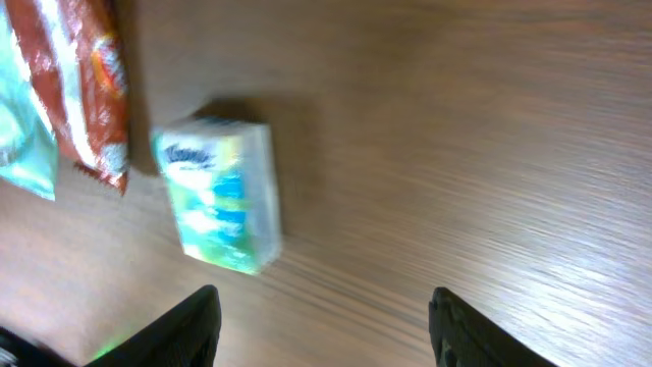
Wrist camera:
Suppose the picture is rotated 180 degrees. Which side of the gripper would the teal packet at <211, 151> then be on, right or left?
Right
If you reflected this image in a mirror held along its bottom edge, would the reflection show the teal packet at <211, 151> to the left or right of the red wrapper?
Right
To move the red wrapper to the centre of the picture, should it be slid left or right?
Right
